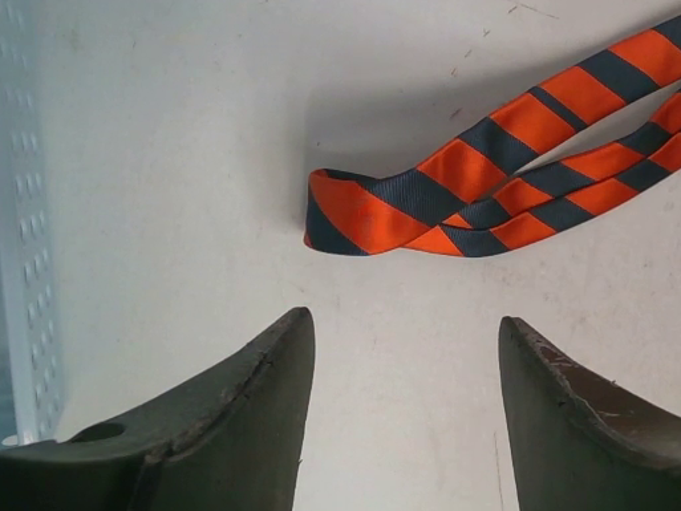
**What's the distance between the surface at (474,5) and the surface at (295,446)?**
9.6 in.

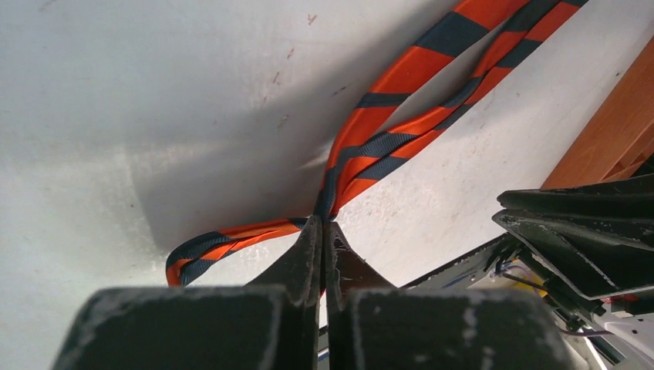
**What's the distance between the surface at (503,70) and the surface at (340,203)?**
5.4 in.

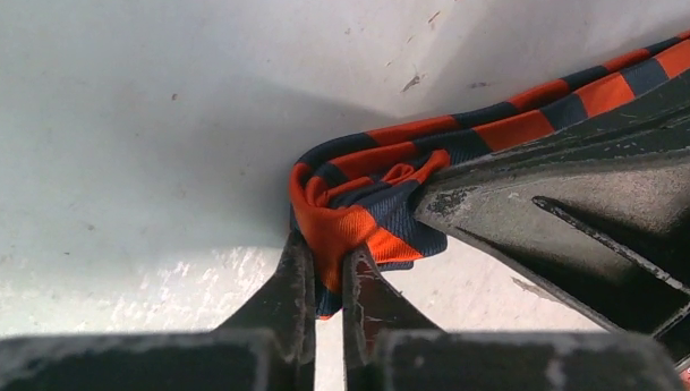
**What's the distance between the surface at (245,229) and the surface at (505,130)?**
3.8 in.

